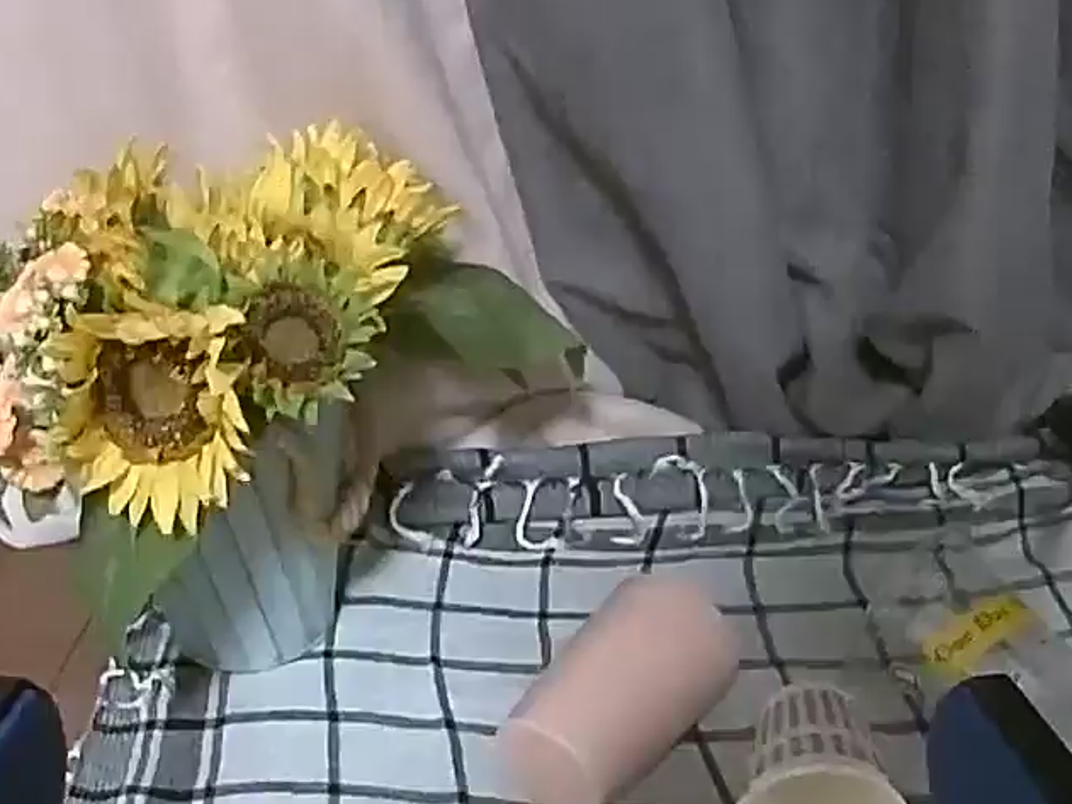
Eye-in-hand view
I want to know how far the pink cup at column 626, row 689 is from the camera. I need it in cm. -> Approximately 44.4 centimeters.
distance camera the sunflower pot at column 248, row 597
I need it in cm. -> It's roughly 52.8 centimeters from the lens.
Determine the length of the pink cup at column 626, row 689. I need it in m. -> I'd say 0.124 meters.
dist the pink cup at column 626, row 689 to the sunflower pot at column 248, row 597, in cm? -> 20.5 centimeters
